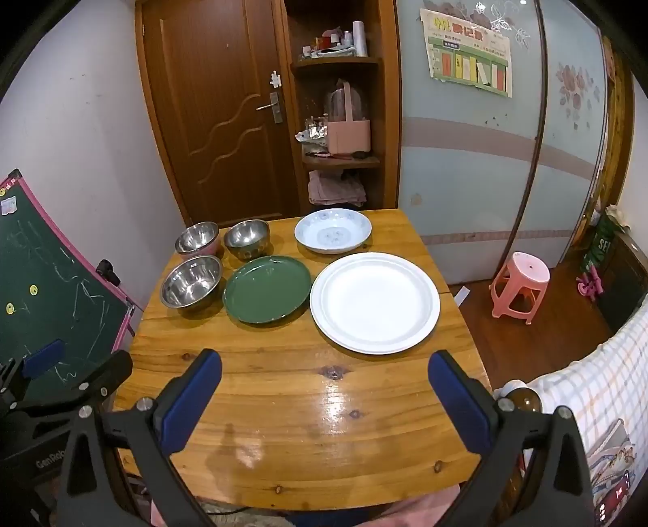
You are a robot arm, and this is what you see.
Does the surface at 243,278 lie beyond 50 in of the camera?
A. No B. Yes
A
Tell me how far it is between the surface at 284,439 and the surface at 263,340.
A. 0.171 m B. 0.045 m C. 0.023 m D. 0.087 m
A
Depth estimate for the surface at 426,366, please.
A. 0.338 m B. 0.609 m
A
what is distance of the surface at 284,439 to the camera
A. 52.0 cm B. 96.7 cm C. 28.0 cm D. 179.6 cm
C
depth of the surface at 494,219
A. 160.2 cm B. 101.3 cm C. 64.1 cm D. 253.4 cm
B
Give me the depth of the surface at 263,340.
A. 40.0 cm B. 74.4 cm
A
